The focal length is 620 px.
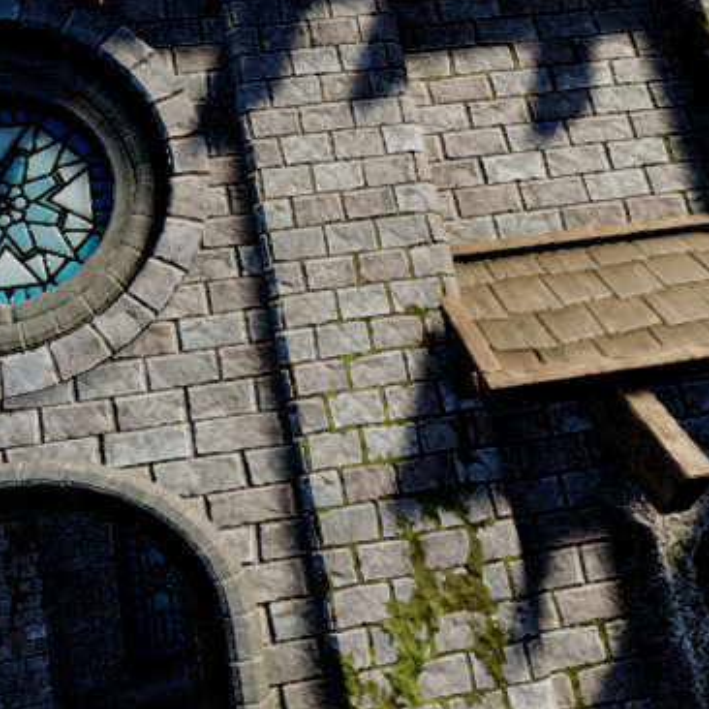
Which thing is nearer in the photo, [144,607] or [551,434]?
[551,434]

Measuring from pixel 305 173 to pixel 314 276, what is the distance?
1.99ft

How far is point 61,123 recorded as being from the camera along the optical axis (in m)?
3.63

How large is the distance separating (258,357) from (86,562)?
241 inches

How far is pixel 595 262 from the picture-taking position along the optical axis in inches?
150

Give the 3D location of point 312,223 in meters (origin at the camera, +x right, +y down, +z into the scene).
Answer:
(-0.24, -0.71, 3.40)

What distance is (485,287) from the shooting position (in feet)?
11.9

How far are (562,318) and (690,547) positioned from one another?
4.36 ft

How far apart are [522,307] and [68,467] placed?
2471 millimetres

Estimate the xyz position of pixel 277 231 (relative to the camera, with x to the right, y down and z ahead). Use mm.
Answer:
(-430, -665, 3351)

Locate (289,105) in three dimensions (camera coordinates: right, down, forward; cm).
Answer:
(-39, -142, 356)

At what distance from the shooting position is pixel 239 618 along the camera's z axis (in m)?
2.80

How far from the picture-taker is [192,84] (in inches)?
141

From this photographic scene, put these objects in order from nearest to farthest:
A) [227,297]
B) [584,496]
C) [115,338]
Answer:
1. [115,338]
2. [227,297]
3. [584,496]

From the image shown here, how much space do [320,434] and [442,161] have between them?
1.88 m

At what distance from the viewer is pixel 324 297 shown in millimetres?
3311

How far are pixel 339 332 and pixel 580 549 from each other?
5.62ft

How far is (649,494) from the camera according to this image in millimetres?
3093

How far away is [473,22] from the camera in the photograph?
4210 millimetres

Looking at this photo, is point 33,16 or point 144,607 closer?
point 33,16

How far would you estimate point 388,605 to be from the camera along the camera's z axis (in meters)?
2.99

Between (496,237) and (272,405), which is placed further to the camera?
(496,237)

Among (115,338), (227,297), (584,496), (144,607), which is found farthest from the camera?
(144,607)
